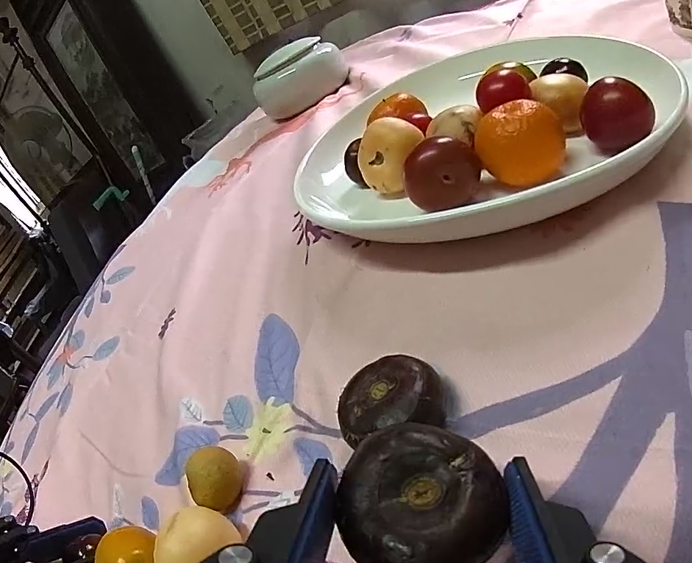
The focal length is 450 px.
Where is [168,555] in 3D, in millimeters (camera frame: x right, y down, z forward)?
(-71, 96, 137)

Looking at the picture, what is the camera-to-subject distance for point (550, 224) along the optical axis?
194 millimetres

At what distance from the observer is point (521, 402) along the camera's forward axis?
5.62 inches

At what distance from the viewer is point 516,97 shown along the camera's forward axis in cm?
21.8

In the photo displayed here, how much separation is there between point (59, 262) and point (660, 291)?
11.626ft

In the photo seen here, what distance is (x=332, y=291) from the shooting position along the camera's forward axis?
0.799 feet

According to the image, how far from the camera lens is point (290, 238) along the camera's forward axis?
322mm

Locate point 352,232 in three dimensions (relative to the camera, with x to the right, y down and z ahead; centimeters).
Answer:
(0.3, -2.4, 22.2)

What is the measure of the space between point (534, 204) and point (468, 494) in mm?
119

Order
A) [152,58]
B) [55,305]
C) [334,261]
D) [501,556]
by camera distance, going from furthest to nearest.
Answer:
[55,305] → [152,58] → [334,261] → [501,556]

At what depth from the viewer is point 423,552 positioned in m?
0.091

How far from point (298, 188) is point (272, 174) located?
18.3cm

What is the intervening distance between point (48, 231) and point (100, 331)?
123.44 inches

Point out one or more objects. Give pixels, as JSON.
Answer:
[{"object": "dark flat water chestnut", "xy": [423, 512]}]

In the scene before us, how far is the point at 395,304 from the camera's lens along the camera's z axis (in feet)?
0.692

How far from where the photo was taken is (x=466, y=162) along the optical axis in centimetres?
21.0

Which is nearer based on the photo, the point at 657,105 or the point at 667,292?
the point at 667,292

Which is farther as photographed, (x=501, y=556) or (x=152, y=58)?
(x=152, y=58)
